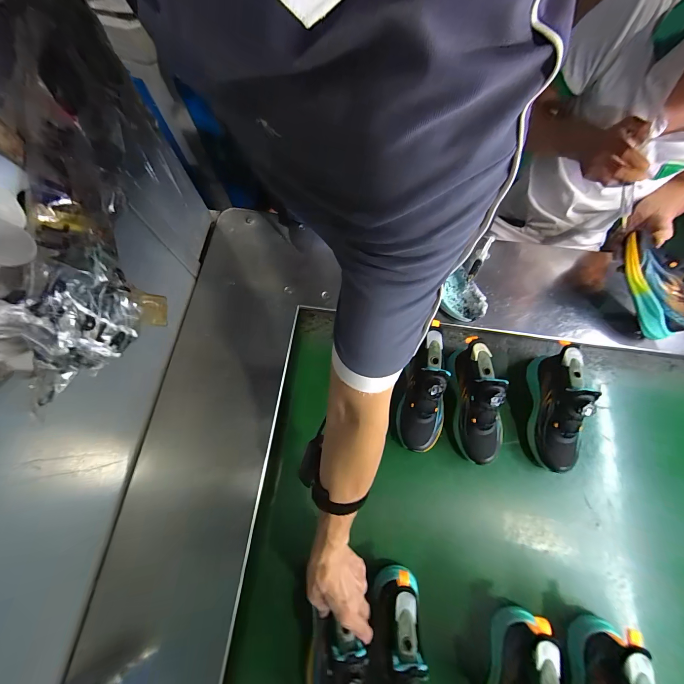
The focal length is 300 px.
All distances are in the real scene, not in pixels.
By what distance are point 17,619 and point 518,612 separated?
0.749 meters

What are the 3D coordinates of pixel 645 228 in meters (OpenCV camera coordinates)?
(0.619, -0.232, 0.603)

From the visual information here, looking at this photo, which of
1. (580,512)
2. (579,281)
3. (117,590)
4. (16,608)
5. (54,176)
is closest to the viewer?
(54,176)

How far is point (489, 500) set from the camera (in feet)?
1.924

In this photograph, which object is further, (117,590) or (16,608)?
(117,590)

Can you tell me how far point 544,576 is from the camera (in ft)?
1.751

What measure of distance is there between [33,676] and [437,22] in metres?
0.818

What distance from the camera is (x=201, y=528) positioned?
1.925 ft

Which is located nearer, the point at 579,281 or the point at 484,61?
the point at 484,61

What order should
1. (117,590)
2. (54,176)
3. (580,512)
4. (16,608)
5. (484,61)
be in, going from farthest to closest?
1. (580,512)
2. (117,590)
3. (16,608)
4. (54,176)
5. (484,61)

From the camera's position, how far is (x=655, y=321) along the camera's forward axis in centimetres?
59.3

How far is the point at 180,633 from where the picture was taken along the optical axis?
0.524 meters

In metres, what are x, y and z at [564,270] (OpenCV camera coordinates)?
(0.606, -0.195, 0.806)

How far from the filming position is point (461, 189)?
0.159 meters

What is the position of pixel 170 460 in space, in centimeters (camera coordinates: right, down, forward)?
(-33.8, 23.2, 58.0)

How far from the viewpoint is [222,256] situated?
0.724 metres

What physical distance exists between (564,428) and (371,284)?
545 mm

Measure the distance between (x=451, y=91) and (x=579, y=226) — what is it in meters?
0.920

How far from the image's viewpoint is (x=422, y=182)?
0.154m

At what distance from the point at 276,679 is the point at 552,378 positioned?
0.732 m

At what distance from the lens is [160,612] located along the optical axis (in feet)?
1.738

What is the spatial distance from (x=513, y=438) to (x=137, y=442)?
74.5 cm

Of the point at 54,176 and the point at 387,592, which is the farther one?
the point at 387,592
